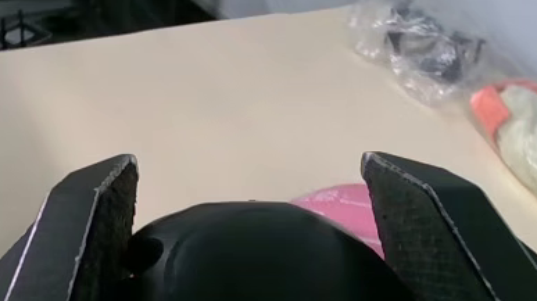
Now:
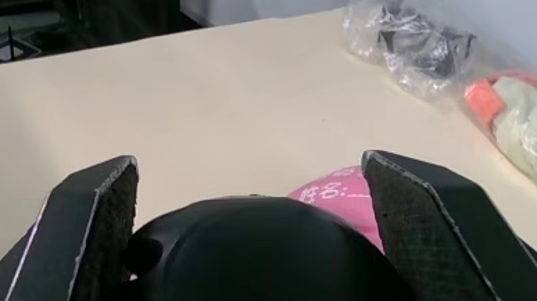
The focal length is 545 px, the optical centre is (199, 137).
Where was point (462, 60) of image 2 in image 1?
[470, 65]
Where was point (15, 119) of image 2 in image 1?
[12, 110]
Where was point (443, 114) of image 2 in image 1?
[447, 121]
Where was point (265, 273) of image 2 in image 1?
on the gripper
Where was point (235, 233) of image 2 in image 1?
on the gripper
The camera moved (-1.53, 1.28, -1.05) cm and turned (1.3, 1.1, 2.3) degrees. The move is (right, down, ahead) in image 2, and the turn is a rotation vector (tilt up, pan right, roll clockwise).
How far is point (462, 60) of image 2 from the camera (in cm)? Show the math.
Match in image 1: (470, 65)
Lens distortion: small
Without the rotation = (470, 65) rotated by (-1.3, -1.1, -2.3) degrees = (453, 68)
Disparity in x = 453 − 462 = -9 px, too small to triangulate
Depth by eye ≈ 71.2 cm
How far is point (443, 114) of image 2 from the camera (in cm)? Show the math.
Match in image 1: (447, 121)
Lens distortion: small
Without the rotation = (447, 121) rotated by (-1.3, -1.1, -2.3) degrees = (434, 124)
Disparity in y = 124 − 114 = 10 px
Pixels from centre = 124 − 137 = -13 px
Depth = (focal length × move down − pixels from centre × move ahead) ÷ disparity = (545 × 1.28 − (-13) × (-1.05)) ÷ 10 = (697.6 − 13.65) ÷ 10 = 683.95 ÷ 10 = 68.4 cm
